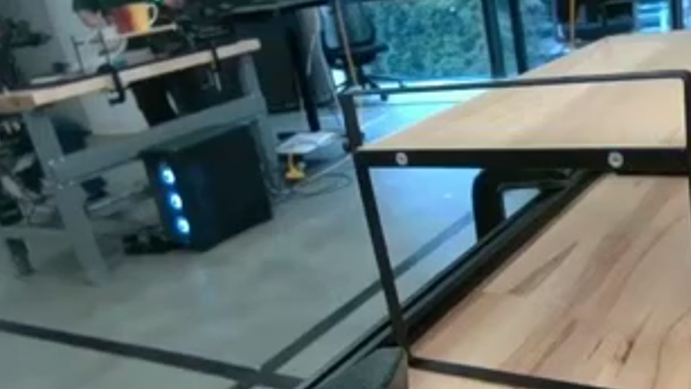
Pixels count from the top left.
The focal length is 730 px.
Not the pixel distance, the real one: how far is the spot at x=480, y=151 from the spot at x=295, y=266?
about 2.81m

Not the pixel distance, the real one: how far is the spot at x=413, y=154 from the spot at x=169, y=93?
about 3.53m

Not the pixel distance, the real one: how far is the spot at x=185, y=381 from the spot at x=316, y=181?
about 2.03m

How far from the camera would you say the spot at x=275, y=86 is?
about 4.52m

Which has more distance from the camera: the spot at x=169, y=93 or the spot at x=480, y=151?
the spot at x=169, y=93

